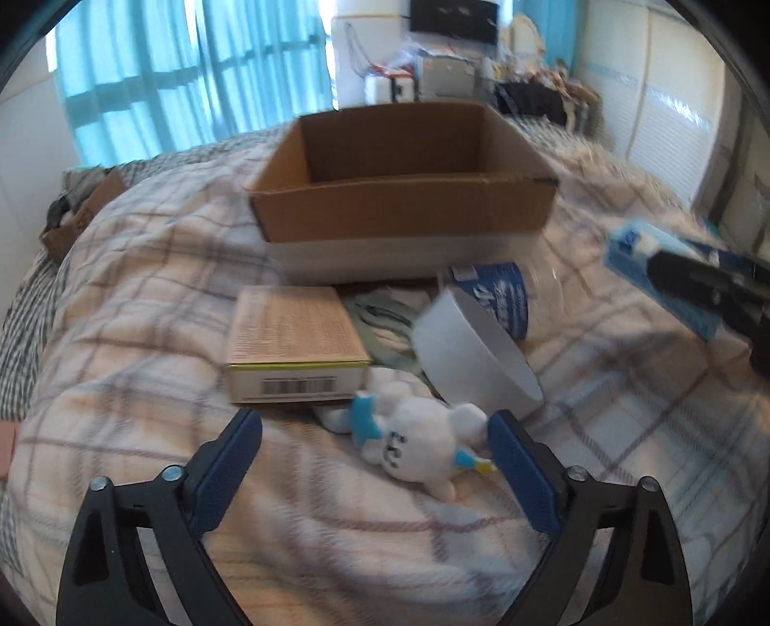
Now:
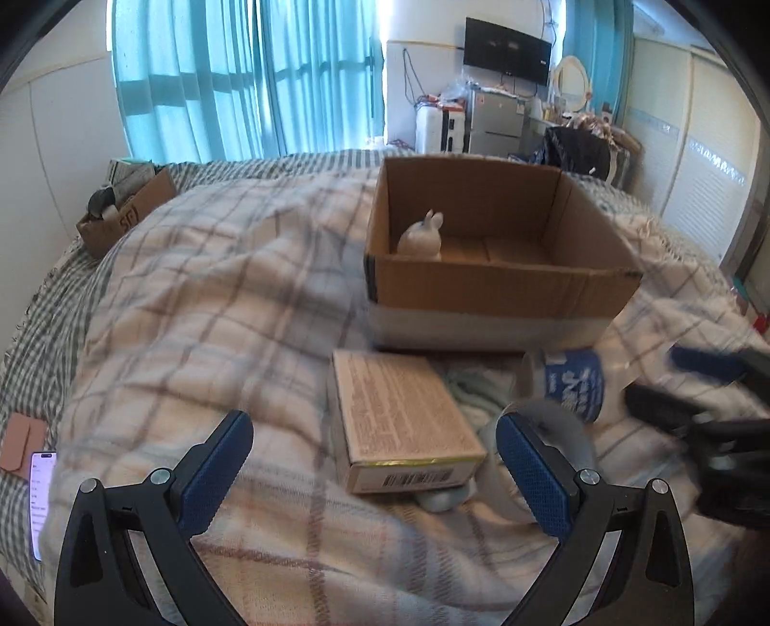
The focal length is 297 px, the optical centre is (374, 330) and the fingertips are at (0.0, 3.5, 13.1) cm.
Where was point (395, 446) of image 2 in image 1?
[270, 352]
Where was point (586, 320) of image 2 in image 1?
[505, 235]
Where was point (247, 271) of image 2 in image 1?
[174, 235]
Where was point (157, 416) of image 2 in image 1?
[93, 361]
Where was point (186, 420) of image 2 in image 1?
[116, 360]
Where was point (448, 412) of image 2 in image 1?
[338, 326]
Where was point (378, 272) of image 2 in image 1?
[261, 208]
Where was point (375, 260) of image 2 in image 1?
[257, 197]
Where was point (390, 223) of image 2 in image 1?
[308, 175]
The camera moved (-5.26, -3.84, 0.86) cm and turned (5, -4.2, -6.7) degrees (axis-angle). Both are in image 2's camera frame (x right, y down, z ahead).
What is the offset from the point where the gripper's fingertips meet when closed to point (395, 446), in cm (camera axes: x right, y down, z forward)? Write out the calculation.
Match in image 1: (270, 352)
Lens distortion: small
With the camera's turn undone = (270, 352) rotated by (-5, 4.2, 6.7) degrees = (290, 367)
Parallax in x = 290 - 395 = -105 px
Pixels from centre = 290 - 374 = -84 px
Depth = (focal length × move right - pixels from centre × move ahead) / parallax = (297 × (-5.26) - (-84) × 0.86) / (-105) = (-1562.22 - (-72.24)) / (-105) = -1489.98 / (-105) = 14.2 cm
Right of the camera ≈ 1.1 cm
Down from the camera ≈ 5.9 cm
From the fingertips = (right, down, depth) - fingertips = (1.1, 5.9, 14.2) - (0.0, 3.5, 13.1) = (1.1, 2.4, 1.1) cm
Is that point where the fingertips would close? no
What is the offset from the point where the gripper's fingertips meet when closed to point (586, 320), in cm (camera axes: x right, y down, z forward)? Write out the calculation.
Match in image 1: (505, 235)
Lens distortion: too large to triangulate
Depth by eye ≈ 19.2 cm
Right of the camera ≈ 17.0 cm
Down from the camera ≈ -0.8 cm
From the fingertips = (right, down, depth) - fingertips = (17.0, -0.8, 19.2) - (0.0, 3.5, 13.1) = (17.0, -4.3, 6.1) cm
Is that point where the fingertips would close? no
